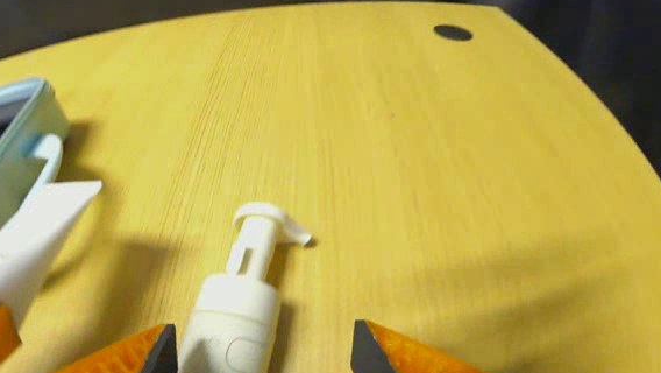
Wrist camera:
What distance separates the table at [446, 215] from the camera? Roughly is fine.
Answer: about 26 cm
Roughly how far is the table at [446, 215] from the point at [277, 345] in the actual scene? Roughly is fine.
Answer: about 15 cm
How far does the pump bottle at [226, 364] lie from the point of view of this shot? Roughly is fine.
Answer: about 15 cm
